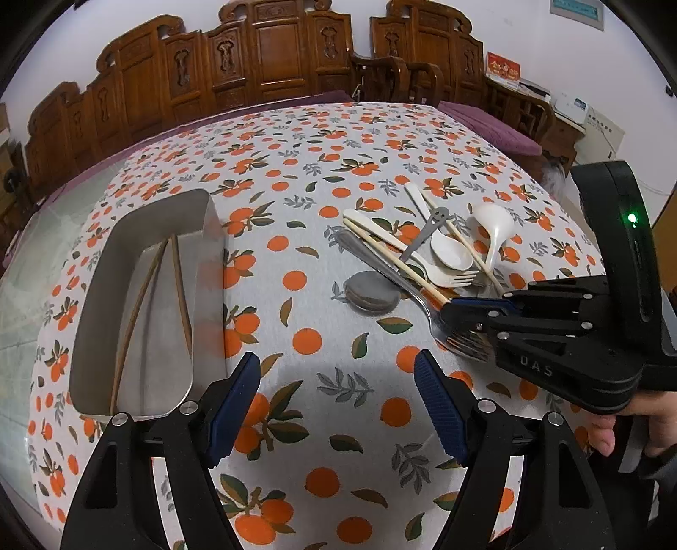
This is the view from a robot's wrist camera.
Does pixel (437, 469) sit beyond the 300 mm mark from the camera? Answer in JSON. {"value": false}
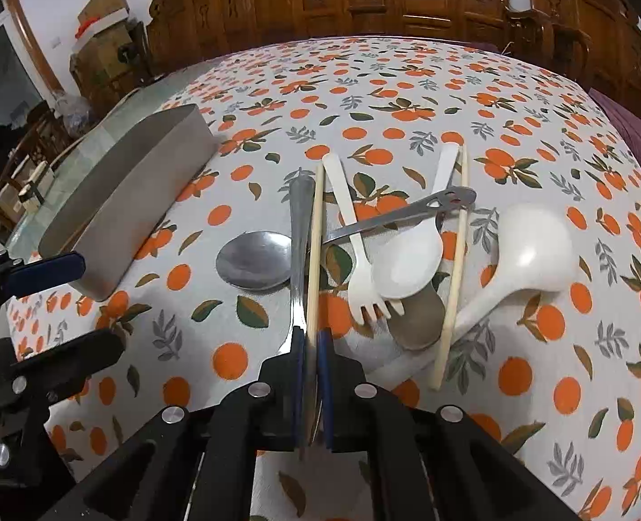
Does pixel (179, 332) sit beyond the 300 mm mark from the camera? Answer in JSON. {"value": false}
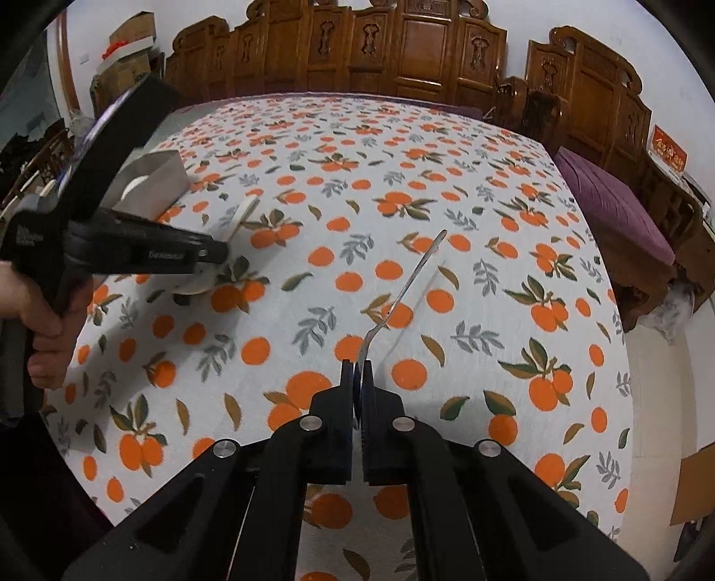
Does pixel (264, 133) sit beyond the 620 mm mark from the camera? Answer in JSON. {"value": false}
